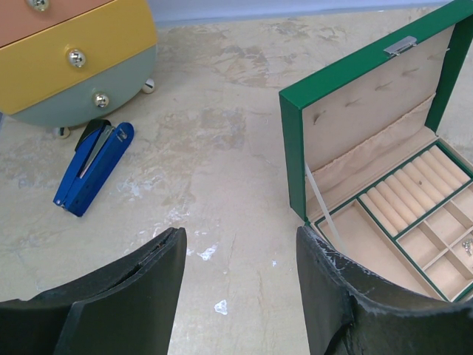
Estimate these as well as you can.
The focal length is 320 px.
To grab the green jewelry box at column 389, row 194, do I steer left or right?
right
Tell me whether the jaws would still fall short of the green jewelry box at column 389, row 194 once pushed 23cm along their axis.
No
